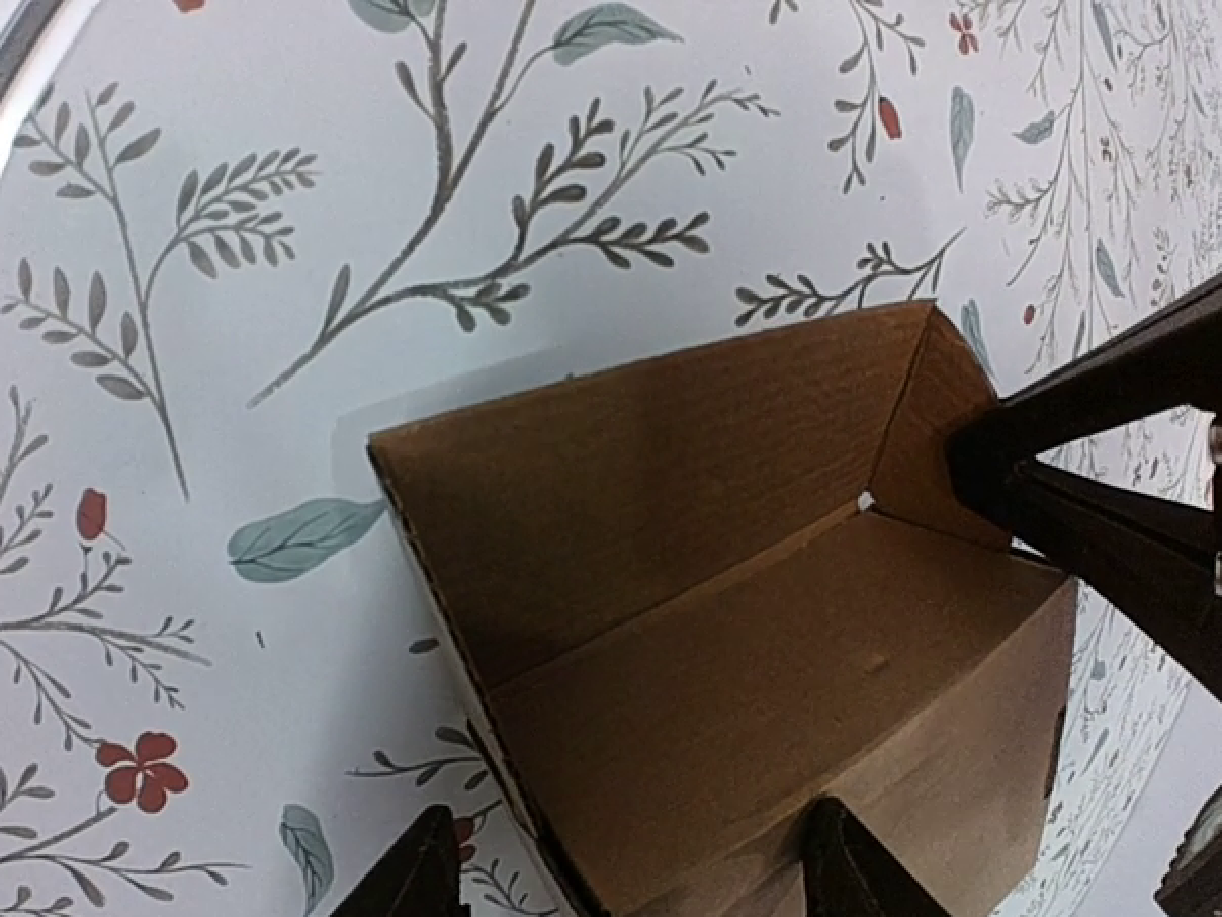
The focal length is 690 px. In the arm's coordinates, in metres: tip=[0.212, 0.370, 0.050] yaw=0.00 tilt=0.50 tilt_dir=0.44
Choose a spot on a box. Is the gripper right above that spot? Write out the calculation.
Box: at (711, 636)
Spot straight below the gripper: (630, 838)
Error right in the picture ~ 0.031 m
Error up in the picture ~ 0.016 m
Picture right, in the arm's axes = (cos(yaw), sin(yaw)) = (cos(0.00), sin(0.00)) = (1.000, 0.000)
Picture up, in the arm's axes = (-sin(yaw), cos(yaw)) = (0.000, 1.000)
Move = error right * picture right + error up * picture up = 0.031 * (1.000, 0.000) + 0.016 * (0.000, 1.000) = (0.031, 0.016) m
Target = tip + move = (0.212, 0.370) + (0.031, 0.016) = (0.243, 0.386) m
Distance to move = sqrt(0.031**2 + 0.016**2) = 0.035 m
Lined up (within 0.02 m)? 0.035 >= 0.02, so no
